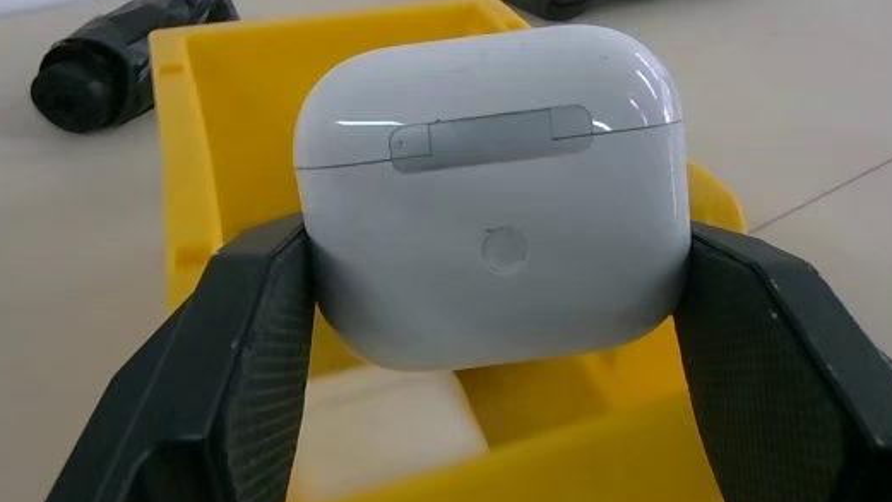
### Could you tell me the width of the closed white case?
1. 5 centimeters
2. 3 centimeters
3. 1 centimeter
1. 5 centimeters

